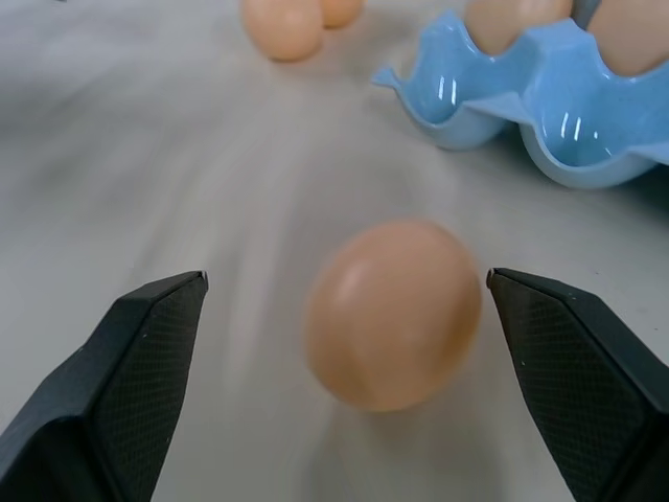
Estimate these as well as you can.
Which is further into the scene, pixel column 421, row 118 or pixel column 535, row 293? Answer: pixel column 421, row 118
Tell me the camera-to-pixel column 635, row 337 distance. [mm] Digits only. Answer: 66
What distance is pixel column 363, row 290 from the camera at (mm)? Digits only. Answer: 94
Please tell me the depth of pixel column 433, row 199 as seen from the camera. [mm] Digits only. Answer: 151
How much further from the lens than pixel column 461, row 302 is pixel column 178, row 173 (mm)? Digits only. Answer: 86
